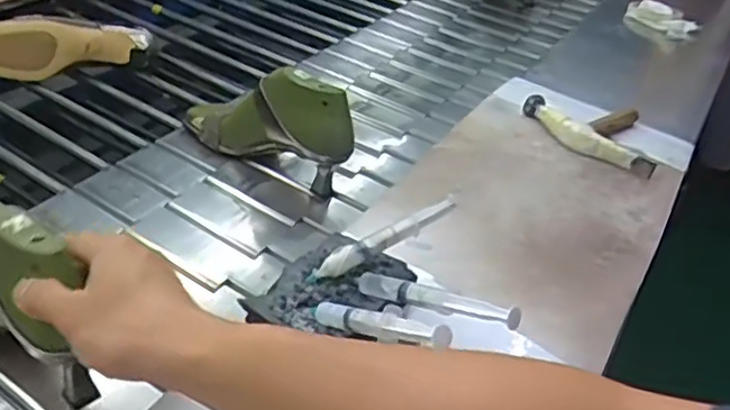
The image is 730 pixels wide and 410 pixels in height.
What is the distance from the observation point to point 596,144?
857 mm

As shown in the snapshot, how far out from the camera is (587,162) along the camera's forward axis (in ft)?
2.82

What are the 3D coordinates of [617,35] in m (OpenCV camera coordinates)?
(0.433, -0.294, 1.247)

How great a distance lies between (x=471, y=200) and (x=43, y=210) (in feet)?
1.48

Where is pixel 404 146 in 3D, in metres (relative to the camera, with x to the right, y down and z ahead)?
(0.052, -0.079, 0.944)

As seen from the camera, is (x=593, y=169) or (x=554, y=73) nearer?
(x=593, y=169)

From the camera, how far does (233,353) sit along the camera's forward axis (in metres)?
0.39

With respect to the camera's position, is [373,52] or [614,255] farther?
[373,52]

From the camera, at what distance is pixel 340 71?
109.1 cm

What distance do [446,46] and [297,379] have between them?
94.2 centimetres

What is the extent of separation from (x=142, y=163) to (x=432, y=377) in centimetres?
52.1

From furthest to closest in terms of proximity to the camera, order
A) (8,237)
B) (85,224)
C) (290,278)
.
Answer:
(85,224) → (290,278) → (8,237)

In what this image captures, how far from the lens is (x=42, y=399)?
52.9 centimetres

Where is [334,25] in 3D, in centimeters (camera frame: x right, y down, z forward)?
(-5.5, -32.3, 124.2)

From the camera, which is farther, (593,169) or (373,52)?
(373,52)

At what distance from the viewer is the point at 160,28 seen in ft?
3.62

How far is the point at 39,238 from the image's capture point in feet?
1.49

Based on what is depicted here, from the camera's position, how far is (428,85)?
108.4 centimetres

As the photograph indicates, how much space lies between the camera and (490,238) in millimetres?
694

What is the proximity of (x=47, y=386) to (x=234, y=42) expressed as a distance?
2.309 feet

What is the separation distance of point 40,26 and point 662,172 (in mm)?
796

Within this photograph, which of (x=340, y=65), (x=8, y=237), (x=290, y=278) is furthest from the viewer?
(x=340, y=65)

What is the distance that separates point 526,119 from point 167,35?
577 mm
